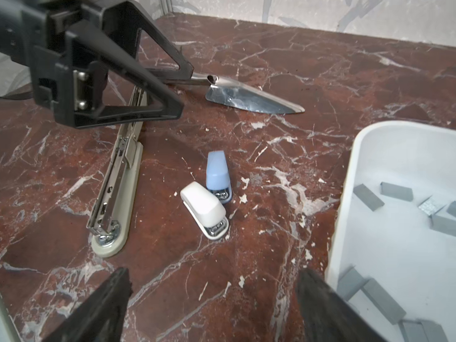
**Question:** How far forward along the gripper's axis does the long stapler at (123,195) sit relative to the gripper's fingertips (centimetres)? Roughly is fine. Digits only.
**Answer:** 15

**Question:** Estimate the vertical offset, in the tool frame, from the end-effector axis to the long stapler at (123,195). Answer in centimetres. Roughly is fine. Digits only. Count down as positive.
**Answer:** 7

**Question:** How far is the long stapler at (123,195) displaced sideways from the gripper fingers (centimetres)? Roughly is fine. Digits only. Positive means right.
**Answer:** -10

